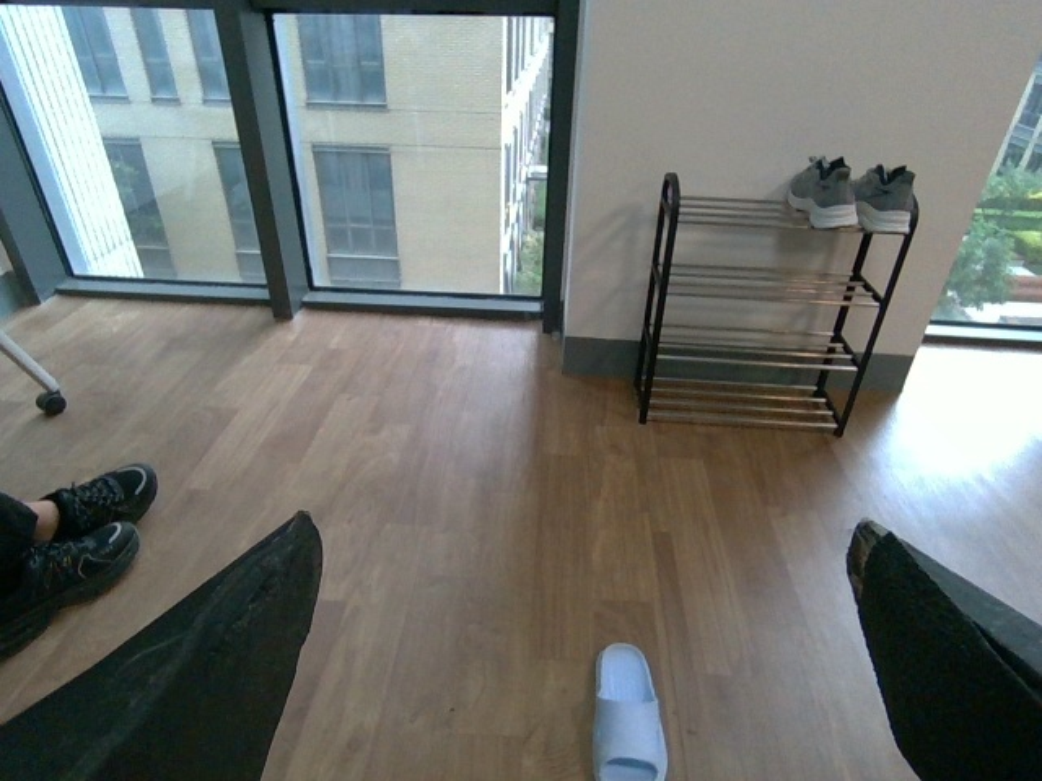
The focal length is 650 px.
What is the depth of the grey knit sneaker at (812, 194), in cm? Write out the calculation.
Physical span ≈ 11.8 cm
Endpoints: (787, 199), (853, 188)
Apparent span = √((853 - 787)² + (199 - 188)²) = 67 px
Distance = focal length · physical span / apparent span = 650 · 11.8 / 67 = 114.5 cm
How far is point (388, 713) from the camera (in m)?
0.793
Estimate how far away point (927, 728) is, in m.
0.081
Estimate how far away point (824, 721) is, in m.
0.792
